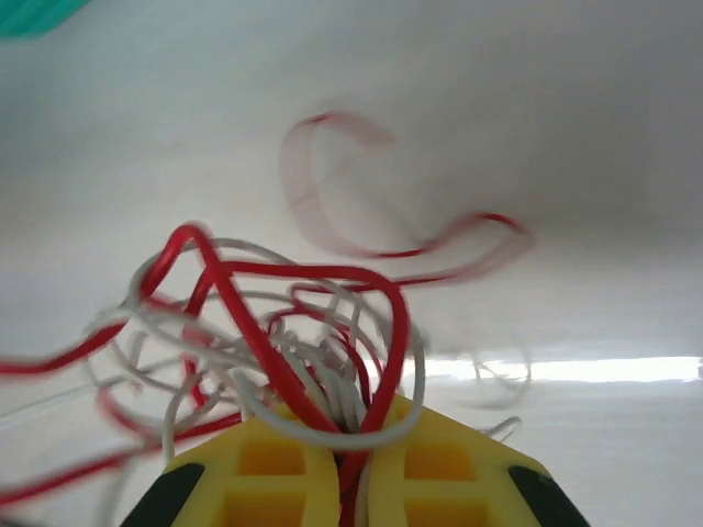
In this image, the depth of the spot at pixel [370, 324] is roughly 164 millimetres.
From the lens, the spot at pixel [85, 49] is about 189 millimetres away.
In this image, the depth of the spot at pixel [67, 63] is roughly 196 millimetres.
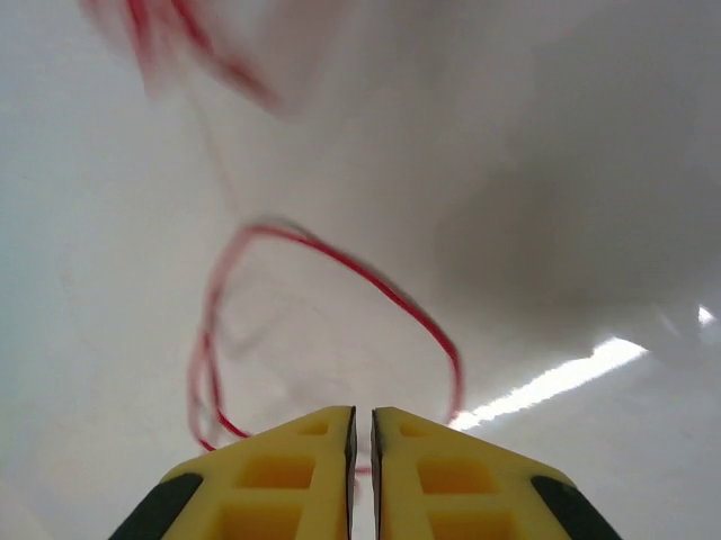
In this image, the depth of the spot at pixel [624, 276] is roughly 88 millimetres.
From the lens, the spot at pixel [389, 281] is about 112 millimetres away.
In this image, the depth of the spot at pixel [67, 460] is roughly 244 millimetres.
